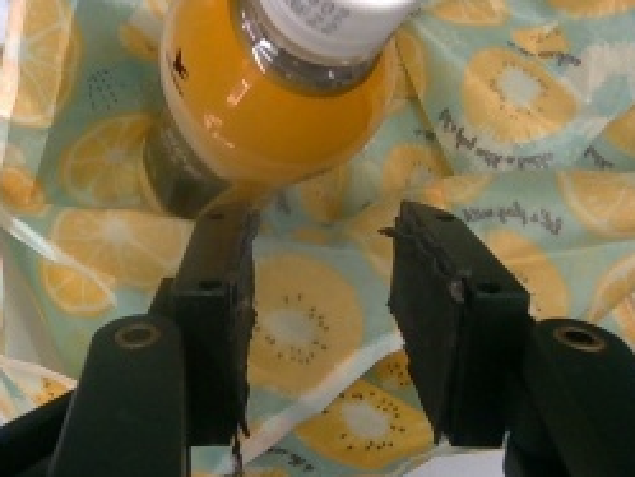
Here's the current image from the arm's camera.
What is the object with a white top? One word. Bottle
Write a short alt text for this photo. A gripper's open jaws near a bottle of orange liquid on fruit-print material.
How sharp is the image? The image is somewhat soft and grainy, with little fine detail.
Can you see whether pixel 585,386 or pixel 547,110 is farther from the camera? pixel 547,110
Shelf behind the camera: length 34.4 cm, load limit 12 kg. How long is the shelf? 34.4 cm
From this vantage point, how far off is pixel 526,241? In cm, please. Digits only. 20.2
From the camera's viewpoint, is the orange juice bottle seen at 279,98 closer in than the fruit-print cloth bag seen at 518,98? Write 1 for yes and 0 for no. 1
